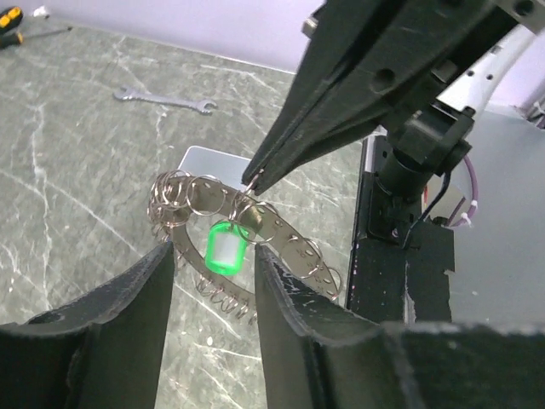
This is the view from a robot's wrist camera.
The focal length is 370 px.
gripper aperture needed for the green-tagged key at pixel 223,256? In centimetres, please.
2.2 cm wide.
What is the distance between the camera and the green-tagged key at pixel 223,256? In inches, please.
It's roughly 8.2 in from the lens.
